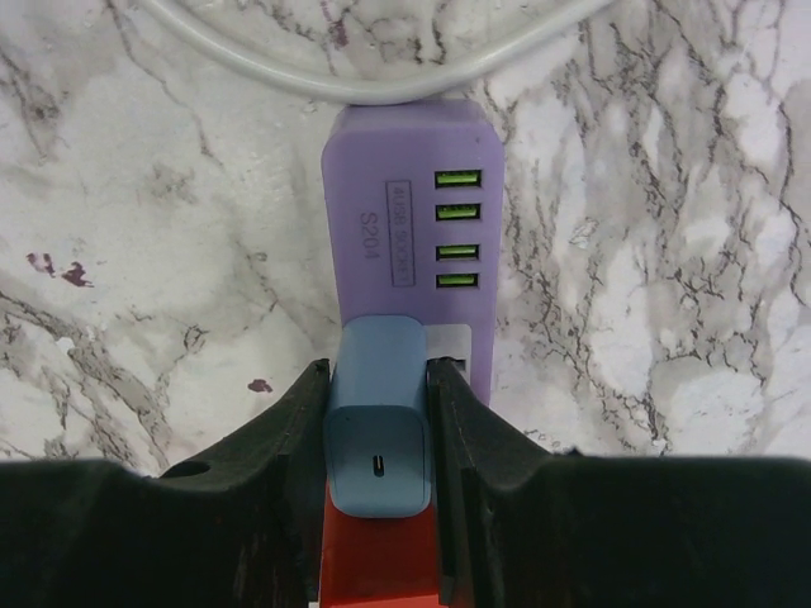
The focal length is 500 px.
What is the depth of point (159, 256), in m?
0.176
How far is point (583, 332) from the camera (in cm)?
20.0
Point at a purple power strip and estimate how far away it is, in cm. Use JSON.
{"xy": [387, 155], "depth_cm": 13.0}
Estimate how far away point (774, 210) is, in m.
0.175
